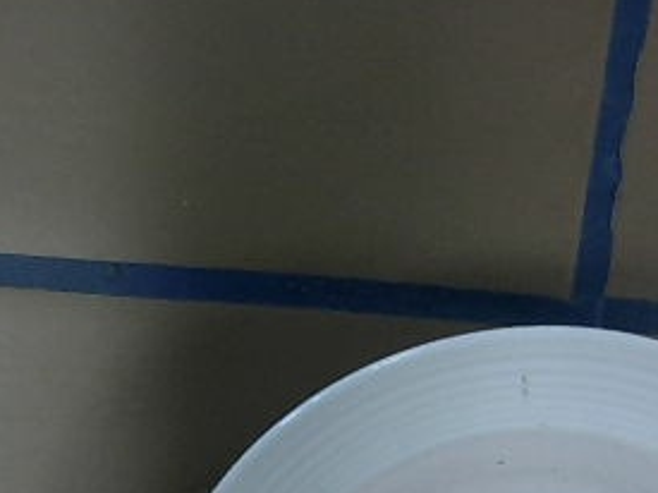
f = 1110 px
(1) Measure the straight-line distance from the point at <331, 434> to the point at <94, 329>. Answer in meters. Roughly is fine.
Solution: 0.09 m
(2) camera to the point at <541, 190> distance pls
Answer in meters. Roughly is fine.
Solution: 0.39 m
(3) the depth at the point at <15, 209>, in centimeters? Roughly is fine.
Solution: 37 cm
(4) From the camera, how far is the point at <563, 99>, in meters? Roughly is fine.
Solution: 0.38 m
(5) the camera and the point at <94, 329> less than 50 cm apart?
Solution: Yes
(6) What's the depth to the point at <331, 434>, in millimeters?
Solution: 354 mm
